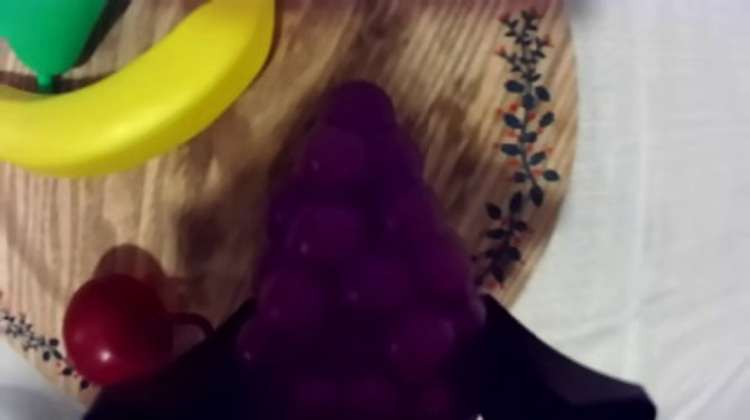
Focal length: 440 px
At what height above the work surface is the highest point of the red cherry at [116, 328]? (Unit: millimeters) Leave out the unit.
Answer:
45
